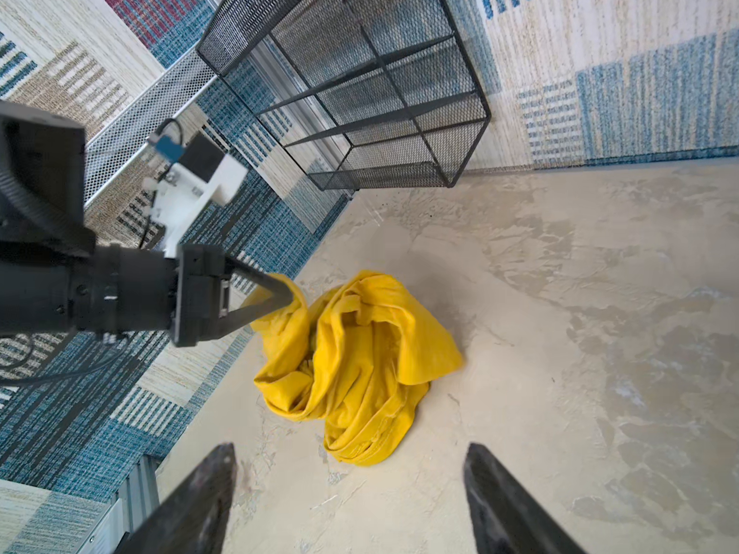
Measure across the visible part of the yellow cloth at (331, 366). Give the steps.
Physical size ≈ 16.3 cm
Endpoints: (289, 419), (399, 282)
Apparent size = sqrt((399 - 289)^2 + (419 - 282)^2) = 176 px
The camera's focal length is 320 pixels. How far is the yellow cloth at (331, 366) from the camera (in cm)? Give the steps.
Distance from the camera = focal length * physical size / apparent size = 320 * 16.3 / 176 = 29.6 cm
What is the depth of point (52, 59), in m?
0.484
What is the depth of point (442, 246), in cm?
48.3
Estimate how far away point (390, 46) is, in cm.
47.0
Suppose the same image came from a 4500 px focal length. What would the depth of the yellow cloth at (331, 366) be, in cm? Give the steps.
Distance from the camera = focal length * physical size / apparent size = 4500 * 16.3 / 176 = 416.8 cm
